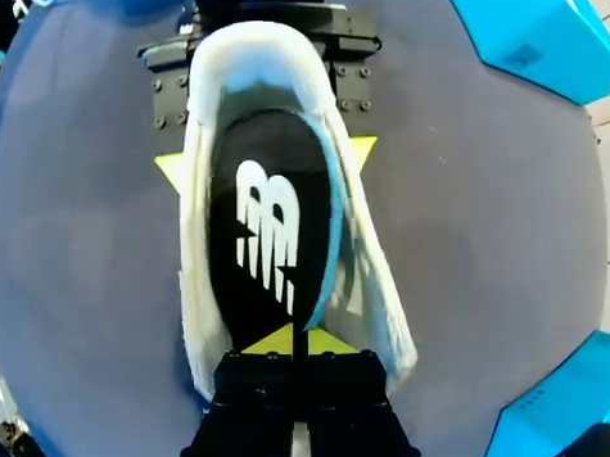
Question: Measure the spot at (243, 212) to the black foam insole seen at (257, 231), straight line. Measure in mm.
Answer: Around 9mm

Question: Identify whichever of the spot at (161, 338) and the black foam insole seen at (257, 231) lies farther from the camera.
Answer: The spot at (161, 338)

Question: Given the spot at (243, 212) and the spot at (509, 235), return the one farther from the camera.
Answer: The spot at (509, 235)

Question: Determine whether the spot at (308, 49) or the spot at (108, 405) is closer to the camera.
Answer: The spot at (308, 49)

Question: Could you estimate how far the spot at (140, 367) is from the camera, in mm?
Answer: Around 167mm

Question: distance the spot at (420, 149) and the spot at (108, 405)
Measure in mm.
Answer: Around 357mm

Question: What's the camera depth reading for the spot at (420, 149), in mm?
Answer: Around 195mm

